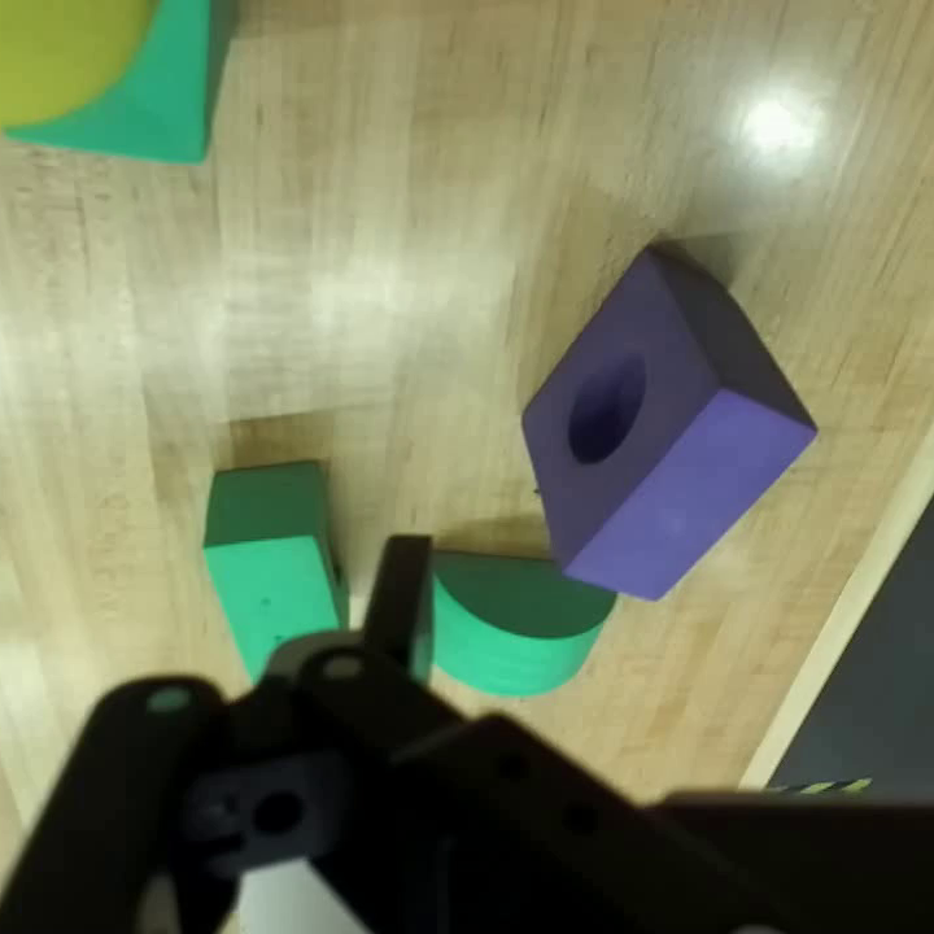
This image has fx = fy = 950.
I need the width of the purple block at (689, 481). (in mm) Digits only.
88
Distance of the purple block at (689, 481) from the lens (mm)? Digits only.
264
